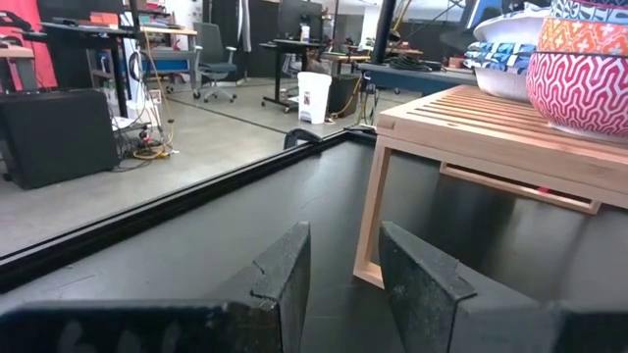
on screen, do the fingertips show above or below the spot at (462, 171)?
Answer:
below
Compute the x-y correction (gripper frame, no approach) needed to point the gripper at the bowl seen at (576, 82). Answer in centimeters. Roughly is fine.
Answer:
17 right, then 4 up
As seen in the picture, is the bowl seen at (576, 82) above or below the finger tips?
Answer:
above
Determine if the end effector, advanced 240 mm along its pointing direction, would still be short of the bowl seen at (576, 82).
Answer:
no
